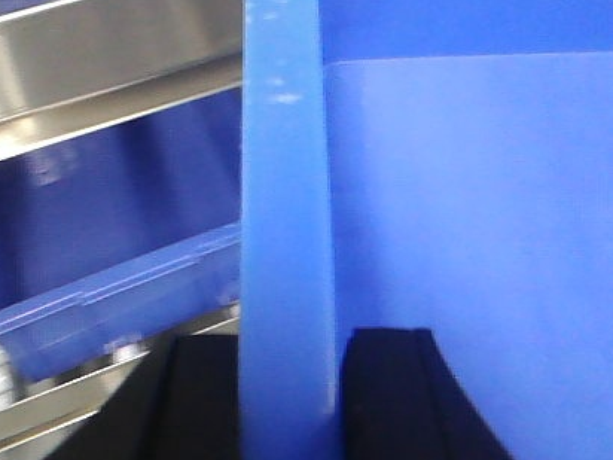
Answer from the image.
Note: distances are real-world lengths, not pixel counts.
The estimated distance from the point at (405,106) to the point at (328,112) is 1.5 inches.
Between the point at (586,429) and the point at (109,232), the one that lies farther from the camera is the point at (109,232).
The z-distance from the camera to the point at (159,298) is 32.0 inches.
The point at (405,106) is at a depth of 13.0 inches.
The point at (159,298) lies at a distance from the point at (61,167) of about 9.6 inches.
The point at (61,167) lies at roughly 36.5 inches from the camera.
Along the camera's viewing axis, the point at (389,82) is 13.3 inches out.
